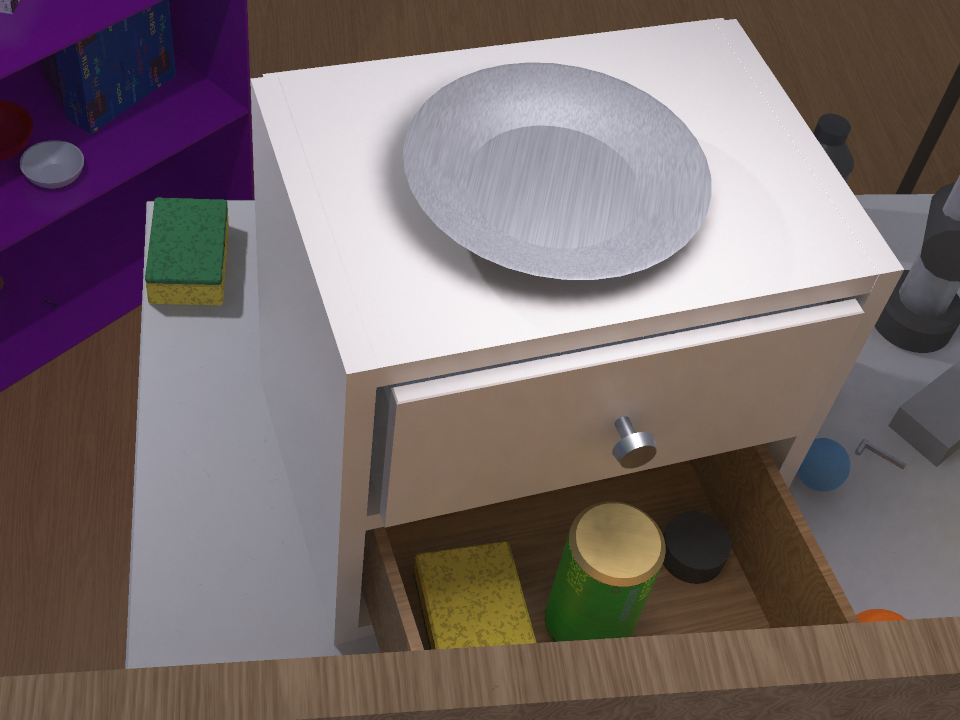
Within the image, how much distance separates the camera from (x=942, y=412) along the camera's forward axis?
1.142 meters

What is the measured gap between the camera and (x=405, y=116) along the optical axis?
85.8cm

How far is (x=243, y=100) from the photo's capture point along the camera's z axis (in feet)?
7.274

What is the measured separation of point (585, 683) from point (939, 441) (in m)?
0.791

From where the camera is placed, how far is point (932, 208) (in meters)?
1.152

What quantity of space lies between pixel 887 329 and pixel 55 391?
4.777 ft

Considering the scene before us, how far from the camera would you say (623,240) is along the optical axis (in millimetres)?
800

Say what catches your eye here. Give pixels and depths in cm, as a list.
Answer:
- cap (695, 547): 101.3 cm
- sponge (187, 252): 115.5 cm

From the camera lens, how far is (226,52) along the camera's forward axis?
2.172 meters

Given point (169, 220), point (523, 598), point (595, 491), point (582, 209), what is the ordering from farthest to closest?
point (169, 220) > point (595, 491) > point (523, 598) > point (582, 209)

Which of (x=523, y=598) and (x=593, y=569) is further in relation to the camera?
(x=523, y=598)

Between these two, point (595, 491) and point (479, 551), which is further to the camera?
point (595, 491)

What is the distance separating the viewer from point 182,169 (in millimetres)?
2516

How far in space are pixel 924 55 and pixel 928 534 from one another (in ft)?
7.187

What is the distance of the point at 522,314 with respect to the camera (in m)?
0.764

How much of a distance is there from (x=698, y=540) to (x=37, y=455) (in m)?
1.401

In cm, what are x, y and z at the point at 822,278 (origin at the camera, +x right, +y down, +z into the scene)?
(20.8, -5.0, 80.8)

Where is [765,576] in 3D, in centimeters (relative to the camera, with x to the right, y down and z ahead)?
(21.4, 16.2, 99.6)
